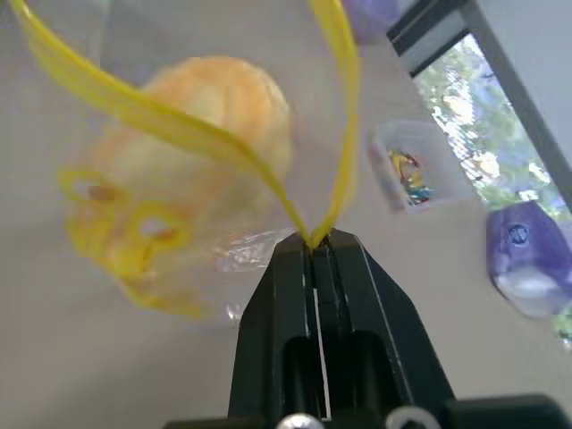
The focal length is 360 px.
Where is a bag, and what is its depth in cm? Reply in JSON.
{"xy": [529, 256], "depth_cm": 40.1}
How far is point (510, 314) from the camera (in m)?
0.430
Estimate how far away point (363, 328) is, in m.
0.062
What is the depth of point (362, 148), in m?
0.376
